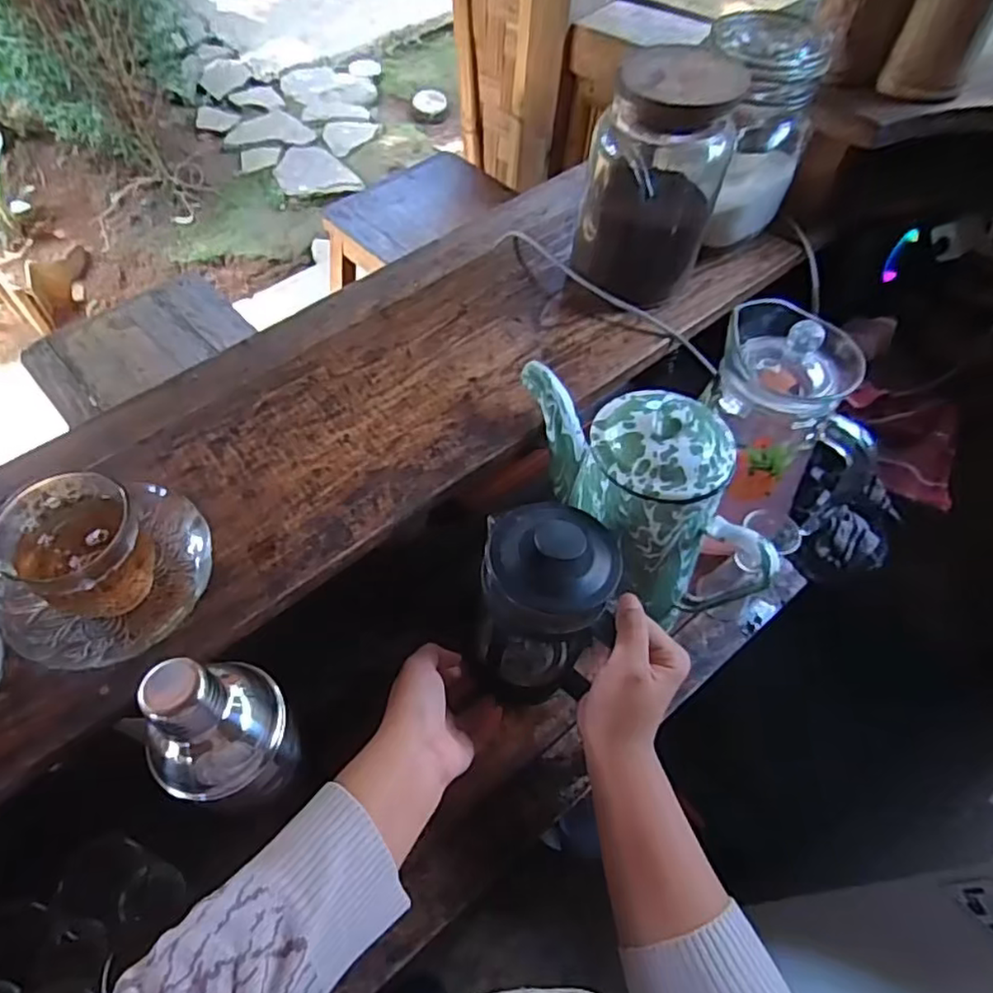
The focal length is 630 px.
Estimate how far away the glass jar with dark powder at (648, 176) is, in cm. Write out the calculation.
Edge pixels: (699, 46), (615, 298)
True size ≈ 22.0 cm
Size in the image = √((699 - 615)² + (298 - 46)²) = 266 px
Distance from the camera = focal length · true size / size in the image = 630 · 22.0 / 266 = 52.1 cm
